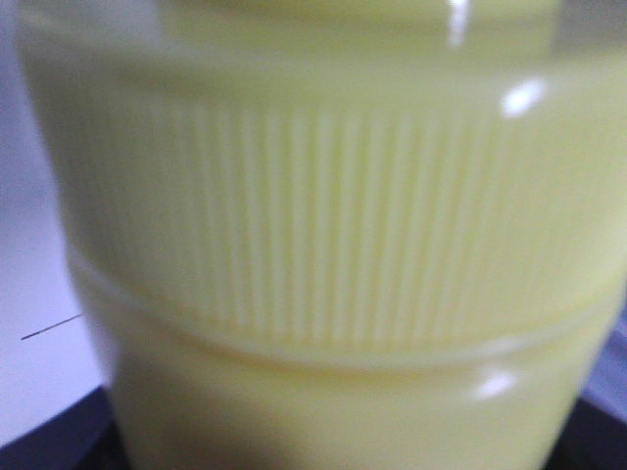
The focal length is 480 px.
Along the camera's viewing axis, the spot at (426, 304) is 108mm out.
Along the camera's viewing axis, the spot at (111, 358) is 72mm out.
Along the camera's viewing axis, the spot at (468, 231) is 136mm out.
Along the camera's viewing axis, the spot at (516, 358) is 111mm out.
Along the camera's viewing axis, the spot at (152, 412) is 74mm out.
